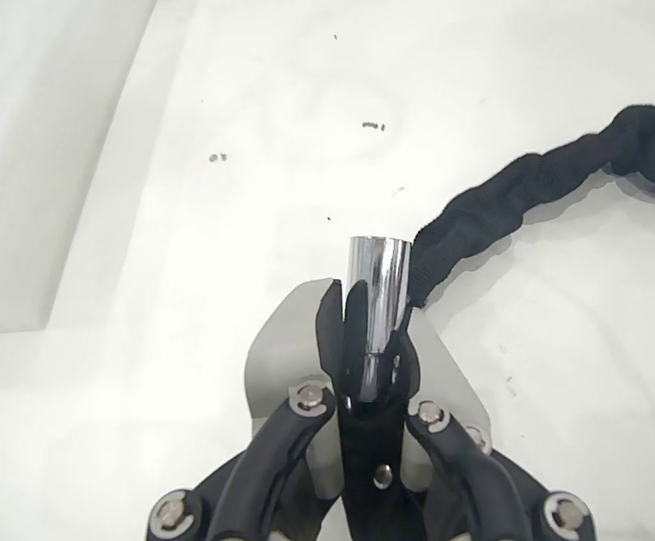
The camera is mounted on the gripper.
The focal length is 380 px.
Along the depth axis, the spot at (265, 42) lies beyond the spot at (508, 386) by 4.8 in.
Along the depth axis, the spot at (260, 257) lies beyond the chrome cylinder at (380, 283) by 2.0 in.
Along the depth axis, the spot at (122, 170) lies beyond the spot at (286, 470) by 5.6 in.
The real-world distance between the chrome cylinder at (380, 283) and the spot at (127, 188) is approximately 6.1 in.
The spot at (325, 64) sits 9.0 in from the camera.
